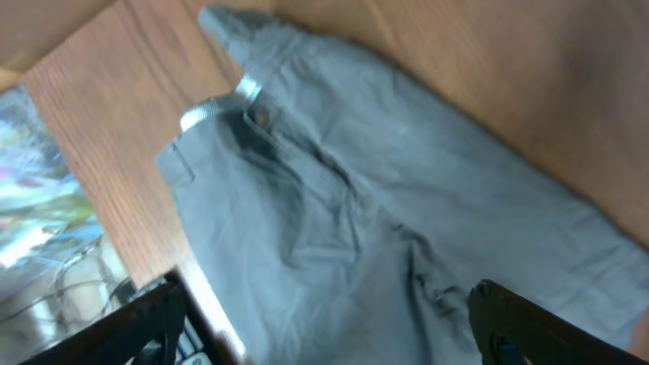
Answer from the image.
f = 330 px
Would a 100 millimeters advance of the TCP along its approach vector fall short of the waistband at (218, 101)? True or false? true
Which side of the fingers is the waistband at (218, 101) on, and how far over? left 119 millimeters
